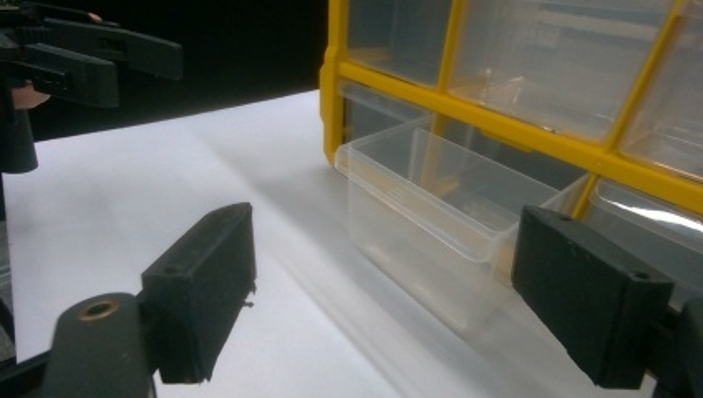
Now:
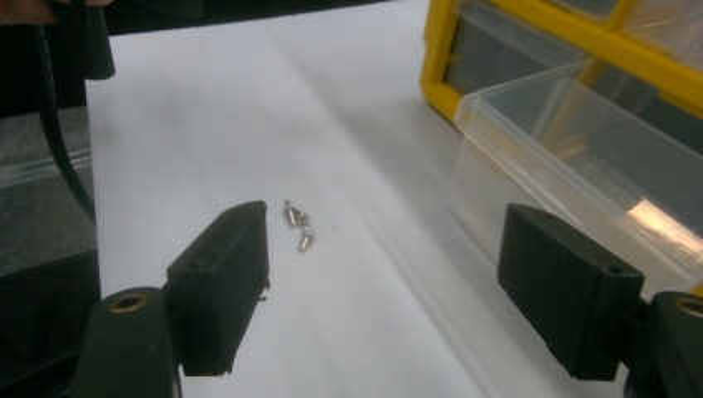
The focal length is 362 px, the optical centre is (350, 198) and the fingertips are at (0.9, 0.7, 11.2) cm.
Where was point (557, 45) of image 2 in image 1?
[412, 108]
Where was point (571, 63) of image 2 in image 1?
[420, 118]
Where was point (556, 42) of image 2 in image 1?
[411, 106]
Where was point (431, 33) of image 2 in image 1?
[325, 112]
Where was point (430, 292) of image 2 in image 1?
[347, 318]
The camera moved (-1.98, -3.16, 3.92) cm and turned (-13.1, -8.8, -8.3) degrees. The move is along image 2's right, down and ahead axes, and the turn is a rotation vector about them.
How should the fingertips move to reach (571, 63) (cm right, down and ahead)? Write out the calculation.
Match in image 1: (420, 118)
Lens distortion: small
With the camera's turn undone = (420, 118) rotated by (13.1, 8.8, 8.3) degrees = (507, 36)
Shift in x = 507 - 571 = -64 px
Pixels from centre = 507 - 350 = 157 px
Depth = (focal length · move right - pixels from centre · move ahead) / shift = (362 · (-1.98) - 157 · 3.92) / (-64) = (-716.76 - 615.44) / (-64) = -1332.2 / (-64) = 20.8 cm
Right of the camera ≈ 12.8 cm
Down from the camera ≈ -7.9 cm
From the fingertips = (right, down, depth) - fingertips = (12.8, -7.9, 20.8) - (0.9, 0.7, 11.2) = (11.9, -8.6, 9.6) cm
Would the fingertips close on that exact spot? no
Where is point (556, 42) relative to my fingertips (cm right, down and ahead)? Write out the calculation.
Match in image 1: (411, 106)
Lens distortion: small
With the camera's turn undone = (411, 106) rotated by (13.1, 8.8, 8.3) degrees = (500, 20)
Shift in x = 500 - 556 = -56 px
Pixels from centre = 500 - 350 = 150 px
Depth = (focal length · move right - pixels from centre · move ahead) / shift = (362 · (-1.98) - 150 · 3.92) / (-56) = (-716.76 - 588) / (-56) = -1304.76 / (-56) = 23.3 cm
Right of the camera ≈ 13.4 cm
Down from the camera ≈ -10.2 cm
From the fingertips = (right, down, depth) - fingertips = (13.4, -10.2, 23.3) - (0.9, 0.7, 11.2) = (12.5, -10.9, 12.1) cm
Would the fingertips close on that exact spot? no
